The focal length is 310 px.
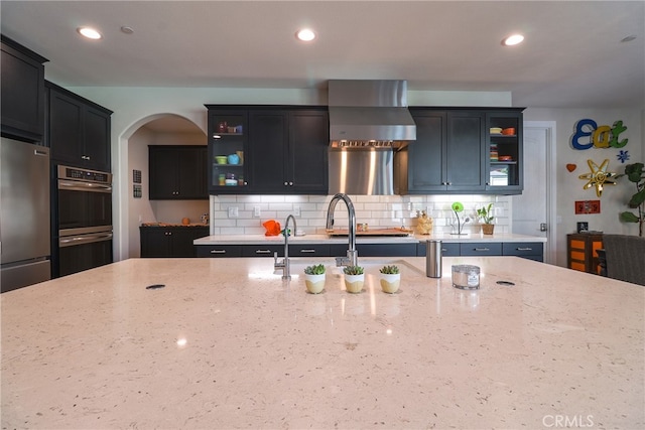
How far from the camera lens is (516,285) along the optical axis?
124 centimetres

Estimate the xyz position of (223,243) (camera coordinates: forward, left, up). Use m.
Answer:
(3.18, 1.03, -0.29)

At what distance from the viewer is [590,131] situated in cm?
449

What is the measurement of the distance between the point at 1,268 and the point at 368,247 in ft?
9.79

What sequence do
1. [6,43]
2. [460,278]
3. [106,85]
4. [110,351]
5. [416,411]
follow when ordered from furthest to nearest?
[106,85] → [6,43] → [460,278] → [110,351] → [416,411]

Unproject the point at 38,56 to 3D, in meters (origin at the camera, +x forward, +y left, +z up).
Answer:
(2.66, 2.46, 1.37)

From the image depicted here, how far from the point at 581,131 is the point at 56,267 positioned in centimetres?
663

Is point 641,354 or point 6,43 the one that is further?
point 6,43

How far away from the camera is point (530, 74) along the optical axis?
3264 mm

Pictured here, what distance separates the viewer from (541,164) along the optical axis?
4.48 m

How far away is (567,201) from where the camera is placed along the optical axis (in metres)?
4.50

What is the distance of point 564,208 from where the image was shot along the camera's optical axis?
14.8 ft

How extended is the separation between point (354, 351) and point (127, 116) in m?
4.07

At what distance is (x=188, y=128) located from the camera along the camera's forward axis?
5.51 meters

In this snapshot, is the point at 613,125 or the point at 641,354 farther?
the point at 613,125

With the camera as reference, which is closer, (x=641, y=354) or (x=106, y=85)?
(x=641, y=354)

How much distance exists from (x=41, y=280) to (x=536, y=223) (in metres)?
5.84

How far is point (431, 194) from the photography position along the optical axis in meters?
3.64

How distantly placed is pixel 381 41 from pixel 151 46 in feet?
6.57

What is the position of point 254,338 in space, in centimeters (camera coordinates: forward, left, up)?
(74, 16, -30)

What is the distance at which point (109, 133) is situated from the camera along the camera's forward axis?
11.9ft

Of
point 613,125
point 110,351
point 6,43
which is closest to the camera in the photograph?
point 110,351

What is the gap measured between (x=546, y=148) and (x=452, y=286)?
445cm
